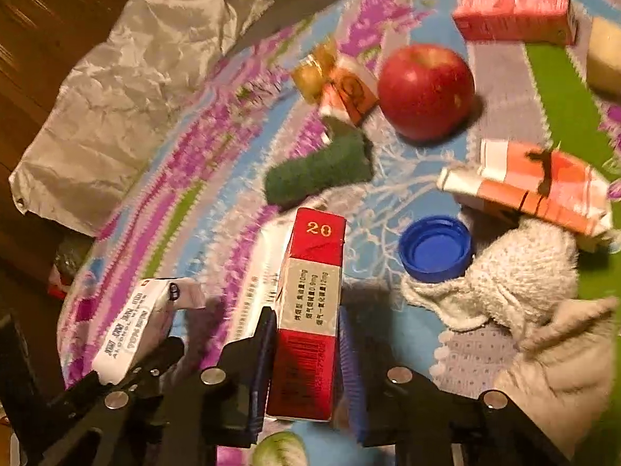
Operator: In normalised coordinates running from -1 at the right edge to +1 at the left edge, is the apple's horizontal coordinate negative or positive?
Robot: Negative.
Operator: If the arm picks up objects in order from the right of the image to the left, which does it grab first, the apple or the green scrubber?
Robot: The apple.
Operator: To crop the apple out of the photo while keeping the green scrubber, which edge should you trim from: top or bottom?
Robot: Top.
